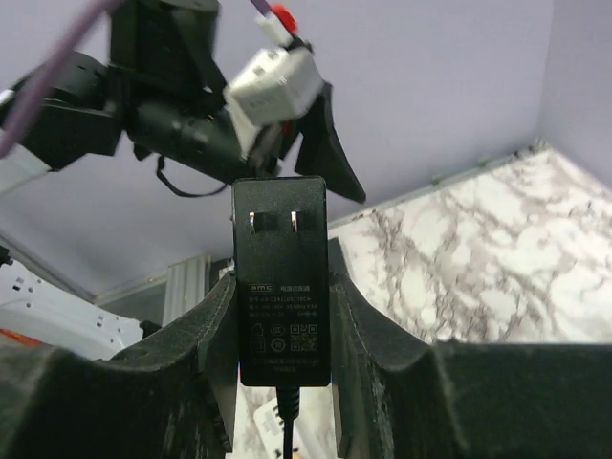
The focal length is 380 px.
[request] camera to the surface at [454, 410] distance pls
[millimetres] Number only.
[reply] 34
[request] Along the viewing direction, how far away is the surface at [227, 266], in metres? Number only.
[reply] 0.813
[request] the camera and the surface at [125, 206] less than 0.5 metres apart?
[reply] No.
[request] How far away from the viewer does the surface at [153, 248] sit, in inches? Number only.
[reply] 31.3
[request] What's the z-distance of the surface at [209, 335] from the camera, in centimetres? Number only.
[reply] 8.5
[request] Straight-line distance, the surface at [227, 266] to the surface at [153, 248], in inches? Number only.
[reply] 6.3
